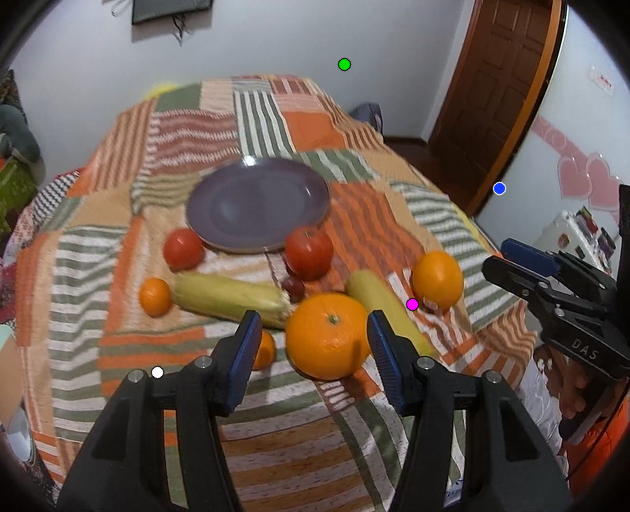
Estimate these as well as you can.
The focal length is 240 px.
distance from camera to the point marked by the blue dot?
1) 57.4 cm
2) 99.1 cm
2
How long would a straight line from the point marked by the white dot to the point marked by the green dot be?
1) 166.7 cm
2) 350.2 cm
1
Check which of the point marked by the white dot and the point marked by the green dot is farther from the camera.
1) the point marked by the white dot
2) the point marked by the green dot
2
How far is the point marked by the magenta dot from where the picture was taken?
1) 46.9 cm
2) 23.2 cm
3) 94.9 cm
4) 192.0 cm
2
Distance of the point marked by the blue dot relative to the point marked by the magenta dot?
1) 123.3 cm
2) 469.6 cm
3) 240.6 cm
1
